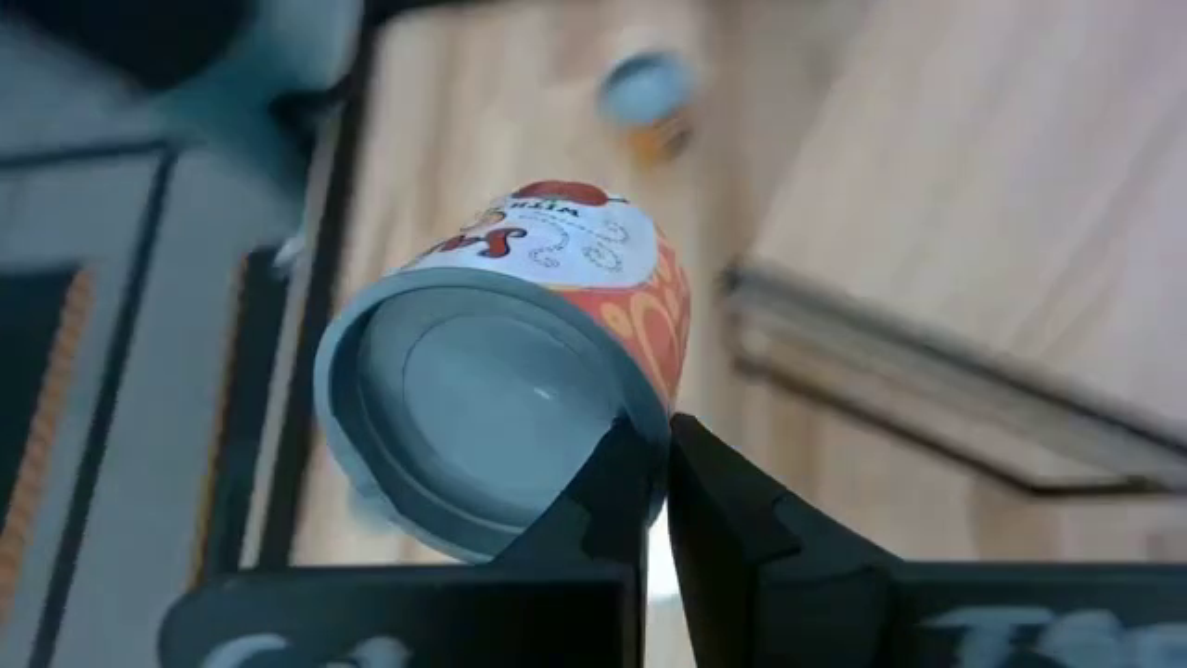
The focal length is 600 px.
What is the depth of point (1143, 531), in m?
0.345
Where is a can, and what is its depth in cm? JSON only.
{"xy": [644, 93], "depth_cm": 43.9}
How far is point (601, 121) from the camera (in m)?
0.507
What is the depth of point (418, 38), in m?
0.582
